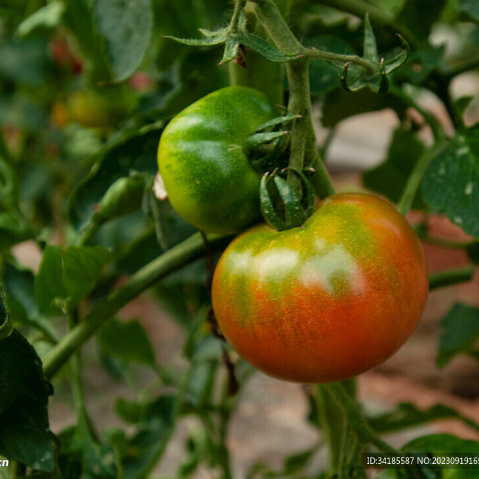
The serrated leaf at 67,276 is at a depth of 33.1 centimeters.
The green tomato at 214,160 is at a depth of 27.3 centimeters.
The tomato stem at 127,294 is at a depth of 33.4 centimeters.
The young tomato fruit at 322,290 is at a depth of 26.4 centimeters.
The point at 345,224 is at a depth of 27.2 centimeters.
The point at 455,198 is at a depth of 33.0 centimeters.
